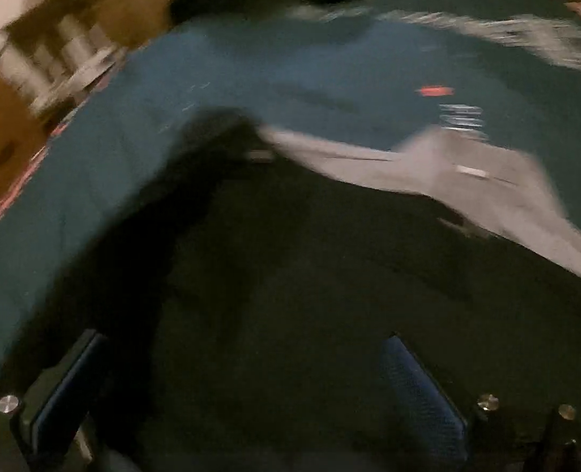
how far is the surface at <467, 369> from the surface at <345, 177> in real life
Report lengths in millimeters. Looks like 189 mm.
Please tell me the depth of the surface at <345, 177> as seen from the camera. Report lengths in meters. Depth: 0.29 m.
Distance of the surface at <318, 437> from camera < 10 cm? Nope.
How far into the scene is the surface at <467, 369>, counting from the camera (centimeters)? The surface at <467, 369> sits about 17 cm away.
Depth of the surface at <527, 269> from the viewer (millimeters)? Close to 197 mm.
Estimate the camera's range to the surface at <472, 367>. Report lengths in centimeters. Estimated at 17 cm.
